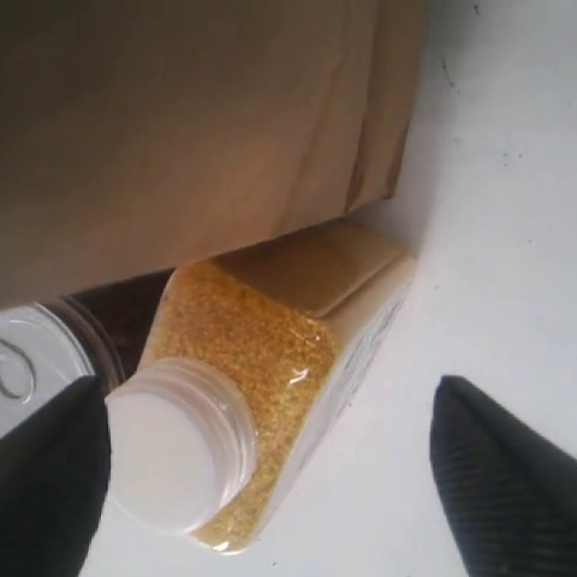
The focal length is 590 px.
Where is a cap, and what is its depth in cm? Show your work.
Location: (168, 452)
Opposite edges: (178, 358), (185, 534)
Size in the image = sqrt((185 - 178)**2 + (534 - 358)**2) = 176 px
Actual size ~ 4.2 cm
Distance from the camera = focal length * actual size / size in the image = 590 * 4.2 / 176 = 14.1 cm
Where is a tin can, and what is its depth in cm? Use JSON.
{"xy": [6, 366], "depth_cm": 21.9}
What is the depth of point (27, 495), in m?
0.083
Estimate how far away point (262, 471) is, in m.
0.163
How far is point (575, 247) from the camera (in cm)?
24.0
